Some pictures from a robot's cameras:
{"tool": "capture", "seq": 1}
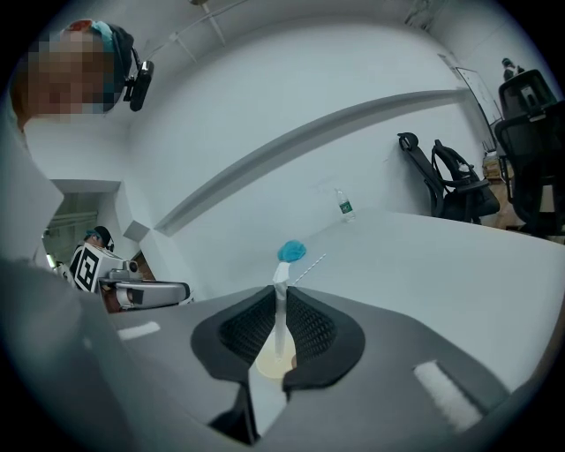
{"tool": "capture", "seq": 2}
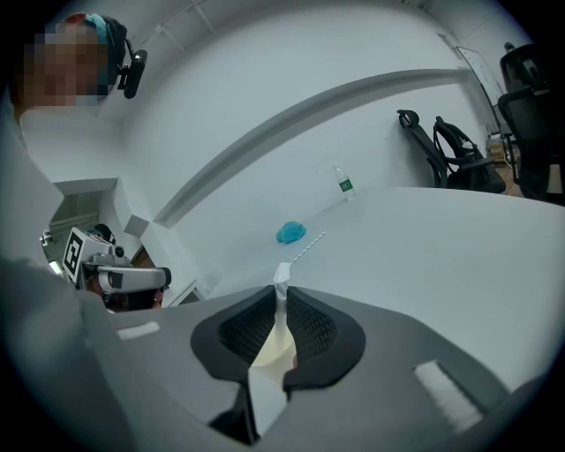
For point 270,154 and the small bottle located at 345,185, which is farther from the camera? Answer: point 270,154
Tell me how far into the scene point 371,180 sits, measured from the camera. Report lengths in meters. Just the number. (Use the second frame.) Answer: 0.940
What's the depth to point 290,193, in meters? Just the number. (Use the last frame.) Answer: 1.025
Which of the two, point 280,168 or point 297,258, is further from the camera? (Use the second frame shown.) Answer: point 280,168
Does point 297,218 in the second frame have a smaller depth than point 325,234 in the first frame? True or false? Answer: false
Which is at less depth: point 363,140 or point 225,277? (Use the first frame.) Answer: point 363,140
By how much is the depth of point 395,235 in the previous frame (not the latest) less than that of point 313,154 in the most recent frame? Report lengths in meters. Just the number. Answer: 0.558
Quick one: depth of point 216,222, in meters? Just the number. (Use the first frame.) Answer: 1.135
